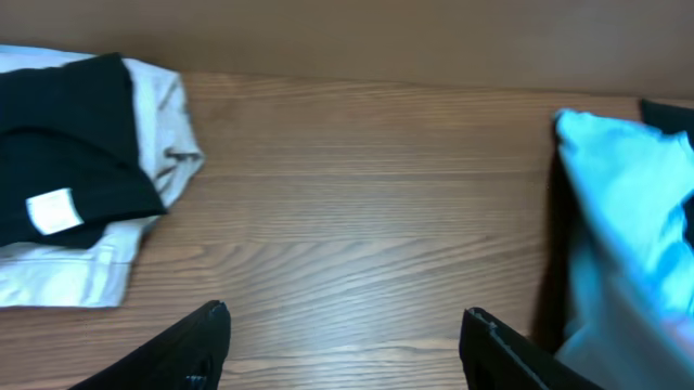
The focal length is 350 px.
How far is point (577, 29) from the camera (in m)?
0.47
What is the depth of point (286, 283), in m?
0.40
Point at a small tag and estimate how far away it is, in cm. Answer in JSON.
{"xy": [54, 216], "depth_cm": 27.7}
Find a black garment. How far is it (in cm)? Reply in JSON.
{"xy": [68, 131], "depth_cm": 30.0}
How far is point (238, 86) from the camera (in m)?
0.49
